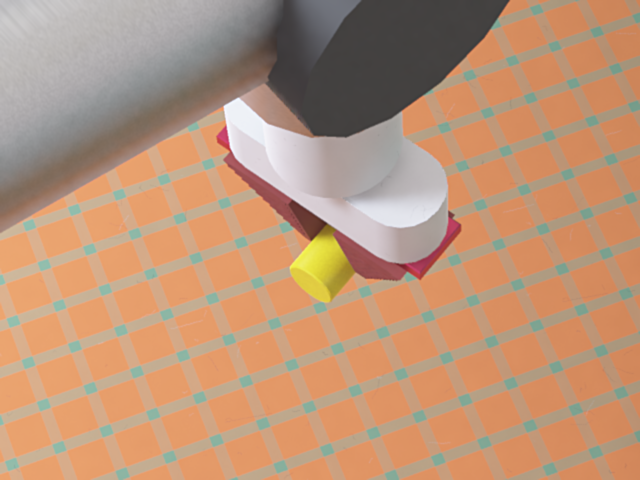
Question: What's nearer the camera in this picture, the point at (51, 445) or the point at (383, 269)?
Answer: point at (383, 269)

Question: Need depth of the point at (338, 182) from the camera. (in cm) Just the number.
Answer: 84.0

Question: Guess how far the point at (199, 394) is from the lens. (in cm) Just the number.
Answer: 109.9

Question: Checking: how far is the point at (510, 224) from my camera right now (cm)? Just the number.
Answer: 113.5

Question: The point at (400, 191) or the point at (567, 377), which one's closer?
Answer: point at (400, 191)

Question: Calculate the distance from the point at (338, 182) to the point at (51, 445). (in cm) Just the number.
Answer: 29.6

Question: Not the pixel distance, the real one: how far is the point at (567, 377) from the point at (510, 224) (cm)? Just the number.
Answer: 7.7

